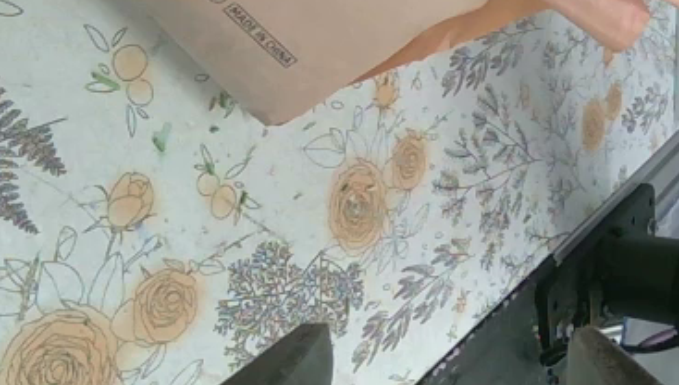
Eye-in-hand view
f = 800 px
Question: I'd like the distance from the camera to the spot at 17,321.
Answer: 24.5cm.

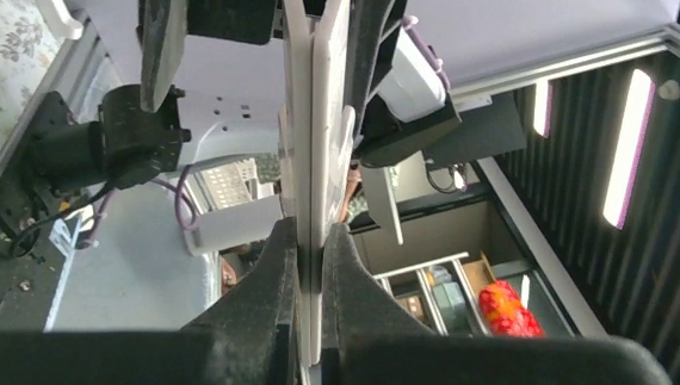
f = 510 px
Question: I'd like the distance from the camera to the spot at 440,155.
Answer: 109.1cm.

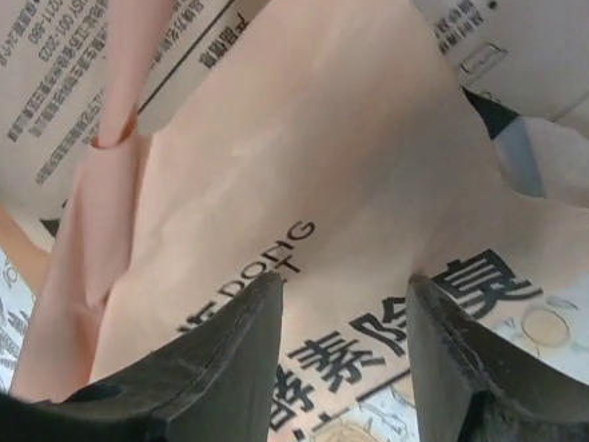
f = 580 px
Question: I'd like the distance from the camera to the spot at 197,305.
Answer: 17.1cm.

